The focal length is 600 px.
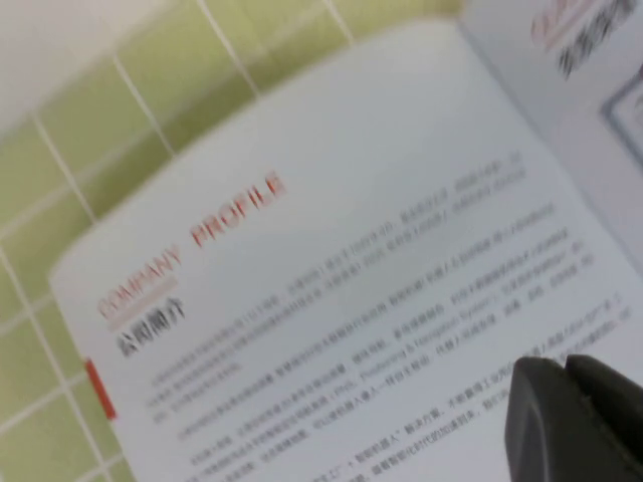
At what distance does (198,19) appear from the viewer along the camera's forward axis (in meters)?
0.276

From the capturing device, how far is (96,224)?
0.267 m

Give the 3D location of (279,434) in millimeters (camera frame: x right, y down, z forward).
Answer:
(-15, 72, 238)

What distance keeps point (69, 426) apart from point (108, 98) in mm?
146

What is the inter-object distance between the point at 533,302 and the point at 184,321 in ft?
0.454

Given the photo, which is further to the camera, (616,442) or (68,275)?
(68,275)

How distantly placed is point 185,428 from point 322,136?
13.2 cm

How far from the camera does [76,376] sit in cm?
26.3

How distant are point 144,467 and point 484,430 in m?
0.136

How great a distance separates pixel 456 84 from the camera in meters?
0.244

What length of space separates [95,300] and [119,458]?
0.066 m

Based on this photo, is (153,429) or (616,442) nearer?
(616,442)

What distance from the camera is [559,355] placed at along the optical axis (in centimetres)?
23.0

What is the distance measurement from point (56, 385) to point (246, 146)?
0.132m

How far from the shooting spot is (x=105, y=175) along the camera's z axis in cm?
27.4

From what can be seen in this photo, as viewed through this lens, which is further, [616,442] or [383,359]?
[383,359]

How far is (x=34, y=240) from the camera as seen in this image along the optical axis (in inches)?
10.81

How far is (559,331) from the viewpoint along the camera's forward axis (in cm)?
22.8

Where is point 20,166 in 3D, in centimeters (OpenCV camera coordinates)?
(-13.6, -3.8, 28.0)

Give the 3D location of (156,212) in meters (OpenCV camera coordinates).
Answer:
(-0.069, -0.016, 0.261)

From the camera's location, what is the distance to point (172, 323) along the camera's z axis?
0.830 ft
